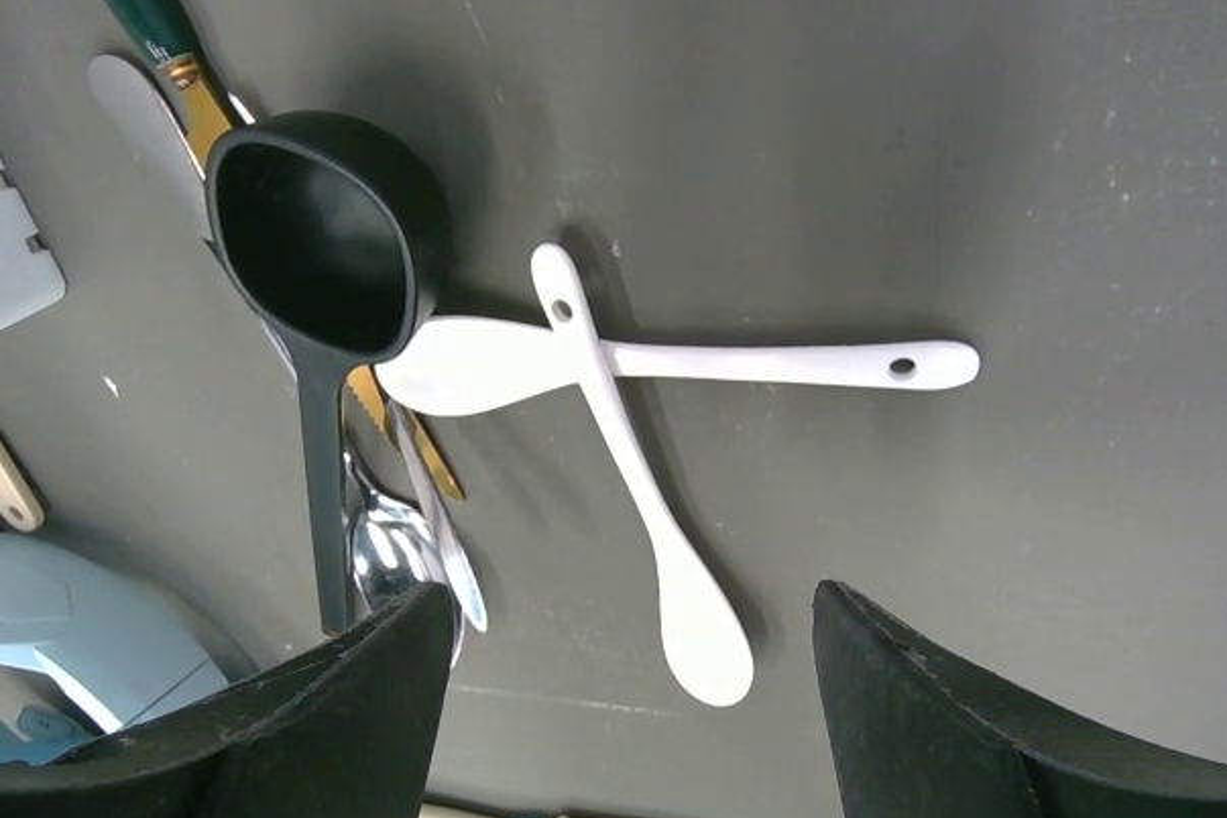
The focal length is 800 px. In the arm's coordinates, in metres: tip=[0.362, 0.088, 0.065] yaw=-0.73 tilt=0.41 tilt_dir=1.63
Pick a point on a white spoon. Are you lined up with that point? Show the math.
White spoon: at (707, 650)
Spot straight below the gripper: (696, 464)
Gap right in the image ≈ 0.007 m
Gap up in the image ≈ -0.053 m
Image right, in the arm's axes = (cos(yaw), sin(yaw)) = (cos(-0.73), sin(-0.73)) = (0.745, -0.667)
Image up, in the arm's axes = (-sin(yaw), cos(yaw)) = (0.667, 0.745)
Move = gap right × image right + gap up × image up = 0.007 × (0.745, -0.667) + (-0.053) × (0.667, 0.745) = (-0.030, -0.044) m
Target = tip + move = (0.362, 0.088) + (-0.030, -0.044) = (0.332, 0.044) m
Length of the move = √((-0.030)² + (-0.044)²) = 0.053 m
Lined up (within 0.02 m)? 0.053 ≥ 0.02, so no
